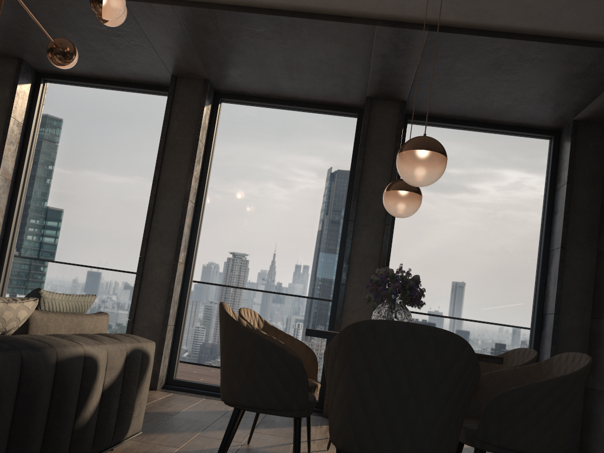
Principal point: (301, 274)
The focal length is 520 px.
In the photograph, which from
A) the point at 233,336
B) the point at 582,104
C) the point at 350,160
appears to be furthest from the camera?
the point at 350,160

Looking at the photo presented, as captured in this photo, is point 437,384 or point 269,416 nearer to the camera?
point 437,384

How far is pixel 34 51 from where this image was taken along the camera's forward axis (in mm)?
5001

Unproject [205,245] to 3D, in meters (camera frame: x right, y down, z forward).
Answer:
(-0.96, -0.28, 5.19)

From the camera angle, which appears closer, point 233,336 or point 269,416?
point 233,336

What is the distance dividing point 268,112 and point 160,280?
200 cm

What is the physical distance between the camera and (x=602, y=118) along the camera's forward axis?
470 centimetres

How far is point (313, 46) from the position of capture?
165 inches

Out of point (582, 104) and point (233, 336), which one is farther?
point (582, 104)

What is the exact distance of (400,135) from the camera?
4.89 m

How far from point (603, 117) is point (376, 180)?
2.09m

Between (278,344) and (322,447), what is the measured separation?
1.12 meters

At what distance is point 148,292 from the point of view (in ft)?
16.1

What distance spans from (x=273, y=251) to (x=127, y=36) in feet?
7.51

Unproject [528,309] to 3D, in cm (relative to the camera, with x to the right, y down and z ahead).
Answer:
(214, 33, 494)

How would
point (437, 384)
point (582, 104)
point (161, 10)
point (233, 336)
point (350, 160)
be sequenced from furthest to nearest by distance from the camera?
1. point (350, 160)
2. point (582, 104)
3. point (161, 10)
4. point (233, 336)
5. point (437, 384)

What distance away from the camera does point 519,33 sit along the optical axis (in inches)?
146

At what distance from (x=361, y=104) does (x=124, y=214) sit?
262cm

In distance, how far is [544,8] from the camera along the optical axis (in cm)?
342

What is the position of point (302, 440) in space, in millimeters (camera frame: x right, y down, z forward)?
(2, 1144, 3588)

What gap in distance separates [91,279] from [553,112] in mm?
4683

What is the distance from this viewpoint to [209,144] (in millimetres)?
5260

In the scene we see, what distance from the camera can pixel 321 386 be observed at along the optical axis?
4.94 metres
